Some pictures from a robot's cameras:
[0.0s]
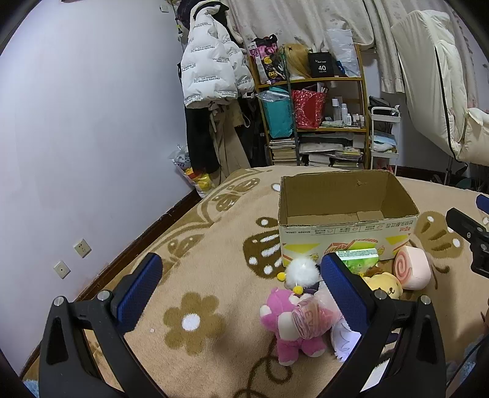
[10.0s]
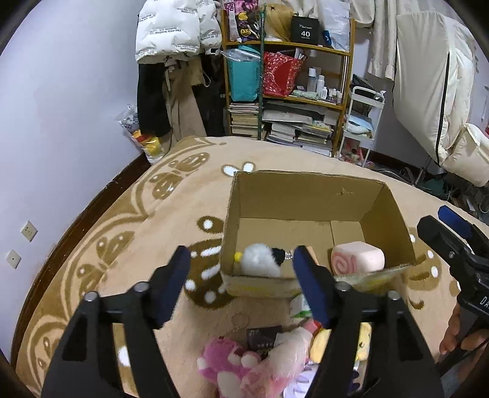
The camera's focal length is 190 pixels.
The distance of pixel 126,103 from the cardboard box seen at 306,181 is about 118.6 cm.
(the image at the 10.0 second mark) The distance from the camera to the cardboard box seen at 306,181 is 25.8 cm.
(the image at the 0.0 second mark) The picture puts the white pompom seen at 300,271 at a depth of 26.9 cm.
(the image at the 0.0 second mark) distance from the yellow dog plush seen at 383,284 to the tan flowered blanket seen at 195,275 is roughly 33.5 cm
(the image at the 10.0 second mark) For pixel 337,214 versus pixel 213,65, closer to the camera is pixel 337,214.
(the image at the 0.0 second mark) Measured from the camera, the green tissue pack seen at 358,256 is 24.3 cm away.
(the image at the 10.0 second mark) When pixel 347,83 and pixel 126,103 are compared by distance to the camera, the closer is pixel 347,83.
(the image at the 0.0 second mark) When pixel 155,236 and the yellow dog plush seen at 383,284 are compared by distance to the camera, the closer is the yellow dog plush seen at 383,284.
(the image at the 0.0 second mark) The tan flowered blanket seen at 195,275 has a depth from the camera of 34.8 cm.
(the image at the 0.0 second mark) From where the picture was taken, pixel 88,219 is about 82.0 cm away.
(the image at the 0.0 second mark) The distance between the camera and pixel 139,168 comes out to 108.0 cm.
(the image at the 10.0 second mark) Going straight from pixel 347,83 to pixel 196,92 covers 86.9 cm.
